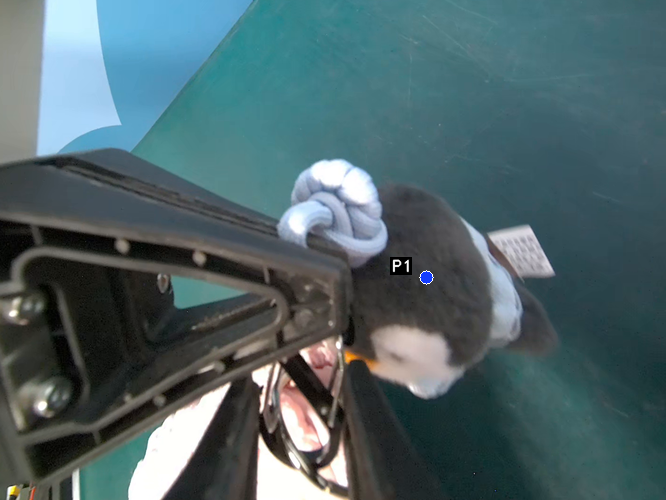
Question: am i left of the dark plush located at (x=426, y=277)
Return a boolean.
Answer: true

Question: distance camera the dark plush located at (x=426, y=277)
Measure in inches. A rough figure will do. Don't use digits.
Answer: four inches

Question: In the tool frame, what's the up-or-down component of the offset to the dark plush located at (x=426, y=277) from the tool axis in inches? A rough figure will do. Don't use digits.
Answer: up: one inch

